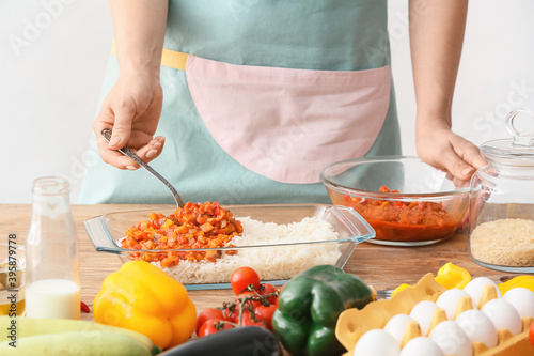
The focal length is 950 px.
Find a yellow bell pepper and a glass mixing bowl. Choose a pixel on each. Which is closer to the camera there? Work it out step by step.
Yellow bell pepper: pixel (146, 304), depth: about 100.3 cm
Glass mixing bowl: pixel (404, 207), depth: about 131.0 cm
Depths: 100.3 < 131.0
Answer: yellow bell pepper
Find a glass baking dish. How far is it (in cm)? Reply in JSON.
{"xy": [248, 256], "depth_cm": 117.0}
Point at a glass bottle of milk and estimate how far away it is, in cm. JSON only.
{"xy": [51, 253], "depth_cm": 97.6}
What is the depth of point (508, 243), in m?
1.219
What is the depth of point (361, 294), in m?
0.992
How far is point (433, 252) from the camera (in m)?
1.318
